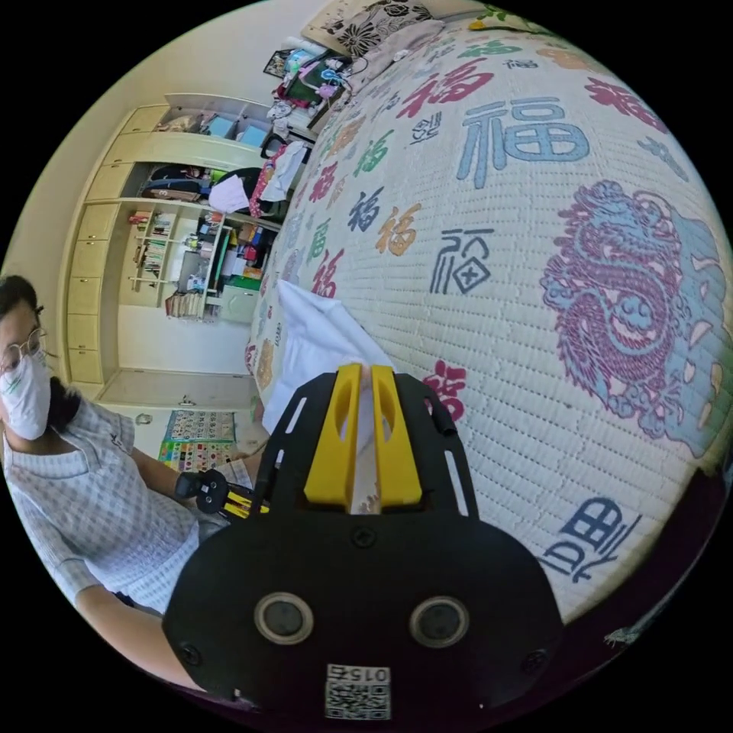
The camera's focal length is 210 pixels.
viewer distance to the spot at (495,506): 4.7 in
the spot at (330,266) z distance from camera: 13.3 in
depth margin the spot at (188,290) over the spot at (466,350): 70.0 in
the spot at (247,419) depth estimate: 83.5 in
